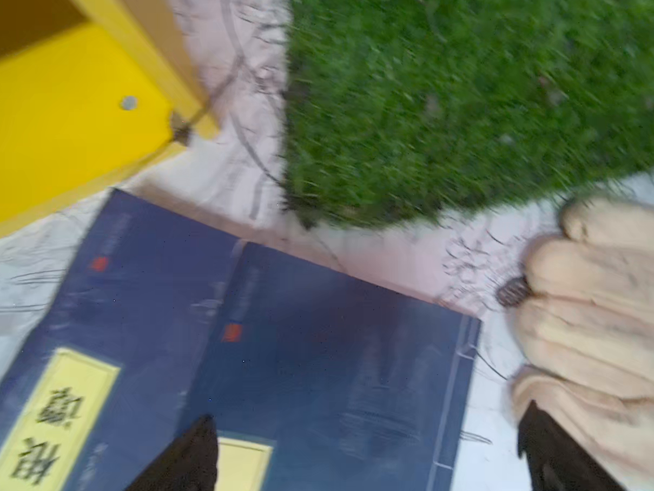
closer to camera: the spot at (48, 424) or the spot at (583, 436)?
the spot at (583, 436)
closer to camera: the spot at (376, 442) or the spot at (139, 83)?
the spot at (376, 442)
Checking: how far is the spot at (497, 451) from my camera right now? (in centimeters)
about 18.4 cm
